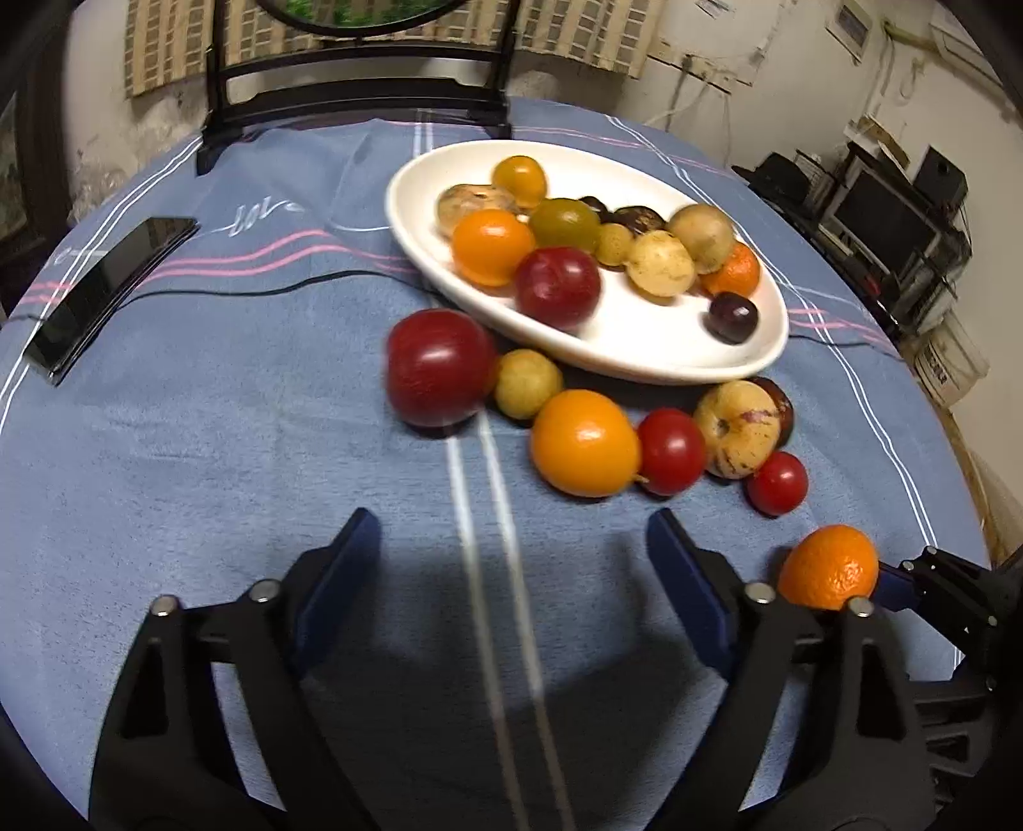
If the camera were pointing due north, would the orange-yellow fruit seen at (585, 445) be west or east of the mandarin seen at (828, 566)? West
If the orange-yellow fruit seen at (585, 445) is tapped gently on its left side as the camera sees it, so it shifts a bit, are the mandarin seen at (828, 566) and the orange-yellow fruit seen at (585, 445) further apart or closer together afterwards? Closer together
